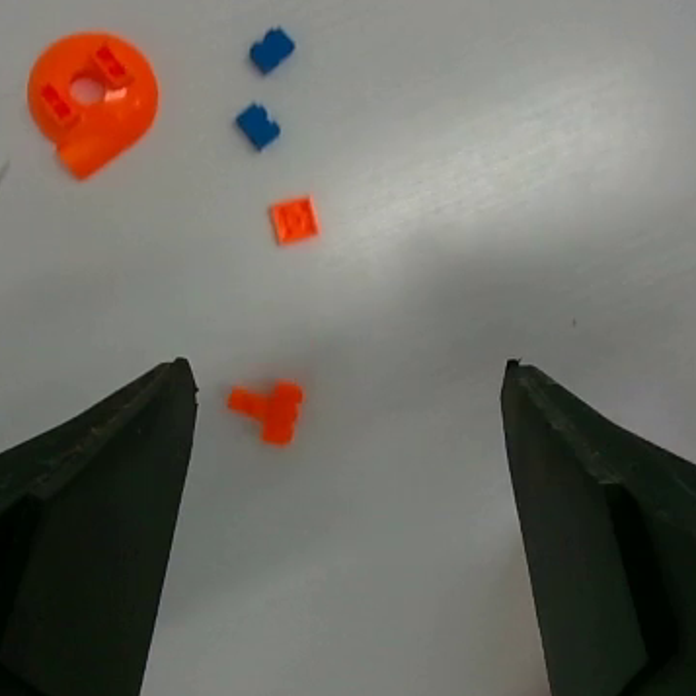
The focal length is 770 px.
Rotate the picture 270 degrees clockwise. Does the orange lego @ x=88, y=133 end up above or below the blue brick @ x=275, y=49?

Below

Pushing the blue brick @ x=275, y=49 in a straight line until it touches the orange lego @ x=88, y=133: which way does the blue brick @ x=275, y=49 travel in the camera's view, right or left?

Left

